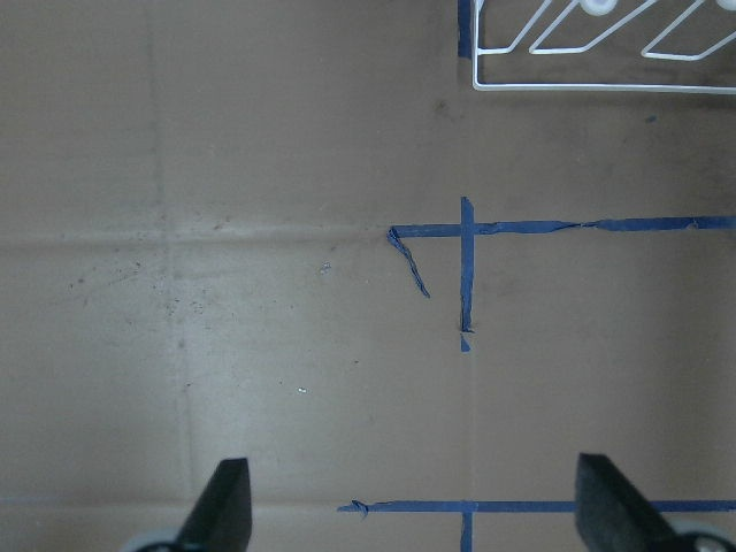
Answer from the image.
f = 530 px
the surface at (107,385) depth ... 18.4 in
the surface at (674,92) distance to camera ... 16.3 in
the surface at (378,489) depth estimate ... 18.4 in
